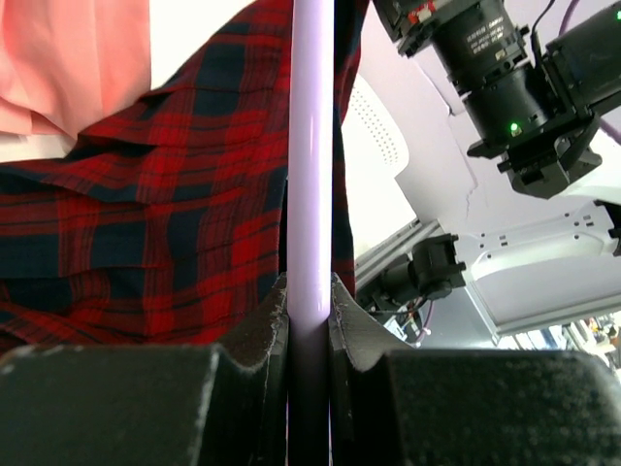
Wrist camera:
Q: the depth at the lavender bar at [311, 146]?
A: 0.101 meters.
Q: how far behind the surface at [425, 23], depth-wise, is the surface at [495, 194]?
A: 0.541 meters.
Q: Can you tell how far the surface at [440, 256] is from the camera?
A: 0.570 meters.
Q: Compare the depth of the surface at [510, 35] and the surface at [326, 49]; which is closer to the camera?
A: The surface at [326, 49].
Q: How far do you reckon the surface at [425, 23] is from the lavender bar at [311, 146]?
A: 0.238 meters.
